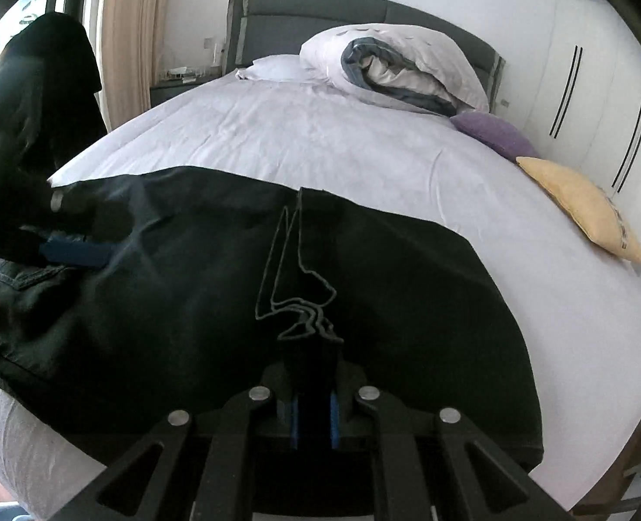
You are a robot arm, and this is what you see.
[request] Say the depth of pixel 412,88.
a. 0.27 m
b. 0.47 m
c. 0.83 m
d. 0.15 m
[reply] c
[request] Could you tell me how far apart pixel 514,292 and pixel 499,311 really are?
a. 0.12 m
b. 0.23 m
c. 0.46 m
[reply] a
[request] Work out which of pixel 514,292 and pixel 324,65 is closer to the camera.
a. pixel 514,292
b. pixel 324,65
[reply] a
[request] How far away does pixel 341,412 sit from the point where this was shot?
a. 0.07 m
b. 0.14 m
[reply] a
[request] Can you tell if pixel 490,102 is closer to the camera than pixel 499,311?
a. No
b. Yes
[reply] a
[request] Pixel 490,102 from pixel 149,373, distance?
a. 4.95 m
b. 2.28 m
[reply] b
